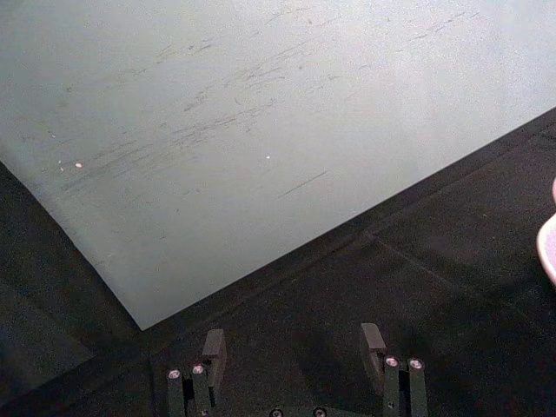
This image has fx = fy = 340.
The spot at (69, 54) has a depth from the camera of 55.5 cm.
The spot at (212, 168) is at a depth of 68.7 cm.
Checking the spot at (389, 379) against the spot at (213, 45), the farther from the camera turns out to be the spot at (213, 45).
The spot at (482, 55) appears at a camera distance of 82.9 cm.
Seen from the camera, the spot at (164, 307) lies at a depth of 73.8 cm.
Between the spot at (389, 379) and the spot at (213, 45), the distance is 62.5 cm.
